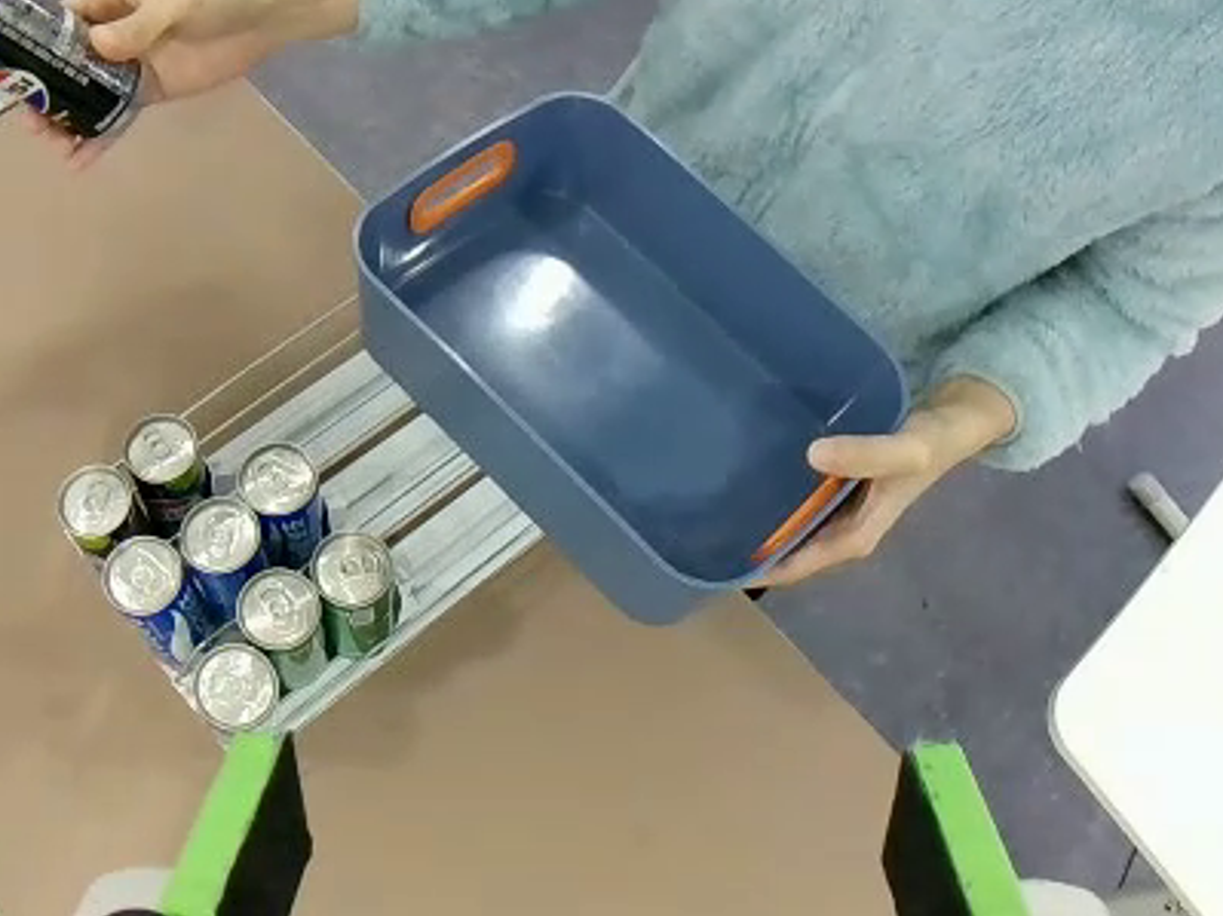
So which one is bigger in real life, the green can at <350, 568> or the blue bin at <590, 323>?
=> The blue bin.
Relative to the Pepsi can at <145, 583>, how far left/right, up/down and forward/back is the blue bin at <590, 323>, using the camera's directions?
=> 0.275 m right, then 0.160 m up, then 0.027 m forward.
Along the camera's axes, how far is it from the Pepsi can at <145, 583> to the blue can at <222, 531> in each of left/right, up/down and forward/back?
=> 0.045 m right, then 0.032 m up, then 0.022 m forward.
Is the blue bin at <590, 323> positioned on the right or on the left of the green can at <350, 568>, as seen in the image?
=> Right.
In the picture, does the path from the blue bin at <590, 323> to the green can at <350, 568> go down or up?
=> Down.
